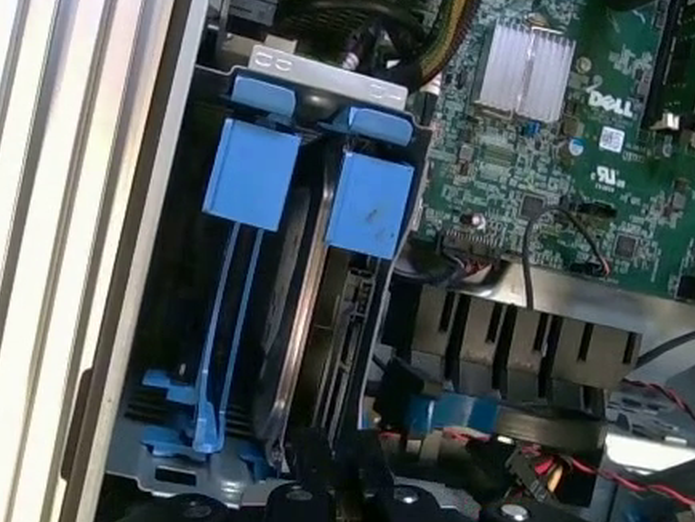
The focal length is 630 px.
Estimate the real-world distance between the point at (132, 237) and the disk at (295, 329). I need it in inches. 2.2 inches.
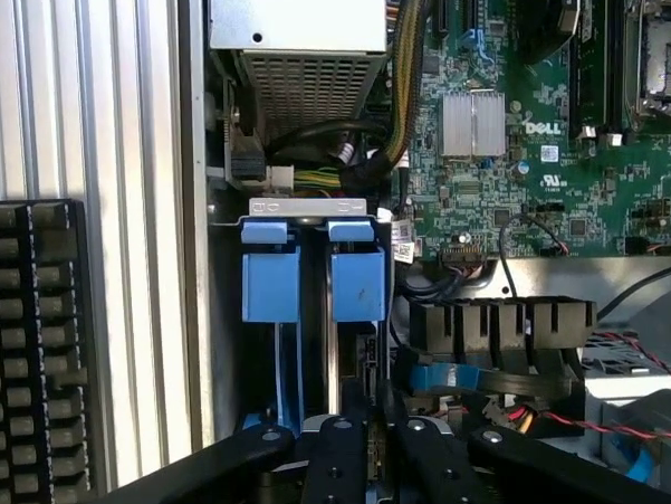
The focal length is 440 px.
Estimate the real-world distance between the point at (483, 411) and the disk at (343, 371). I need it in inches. 3.4 inches.
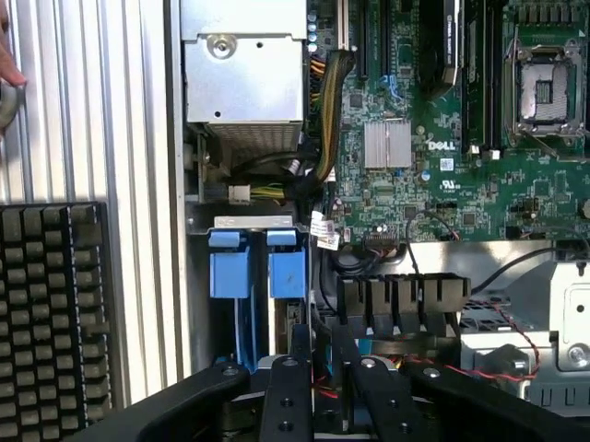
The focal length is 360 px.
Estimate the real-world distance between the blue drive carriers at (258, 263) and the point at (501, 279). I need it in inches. 10.5 inches.
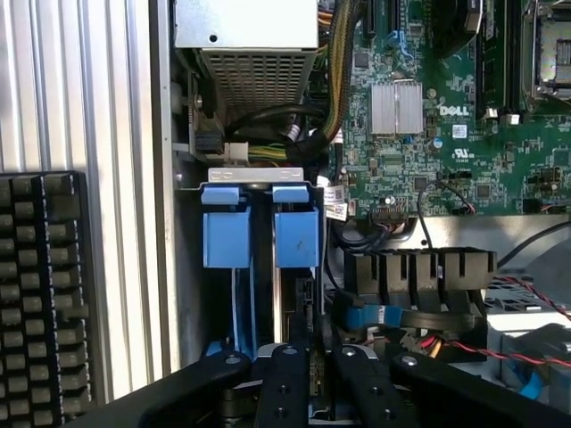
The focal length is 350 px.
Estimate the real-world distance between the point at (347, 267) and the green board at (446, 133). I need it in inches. 6.2 inches.
